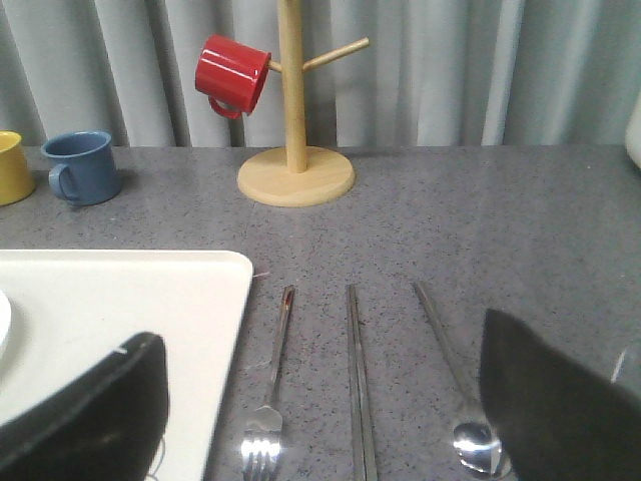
- Need depth of the red mug from the camera. Tell me briefly.
- Somewhere near 21.5 inches.
- I want to know how far the wooden mug tree at (296,174) is from the red mug at (232,69). Tell me briefly.
- About 5.8 inches.
- From the camera's point of view, which is nearer: the wooden mug tree or the fork handle at (287,295)? Answer in a sentence.
- I'd say the fork handle.
- will need to grip the red mug, how wide is it
Tell me briefly.
- 3.0 inches, roughly.
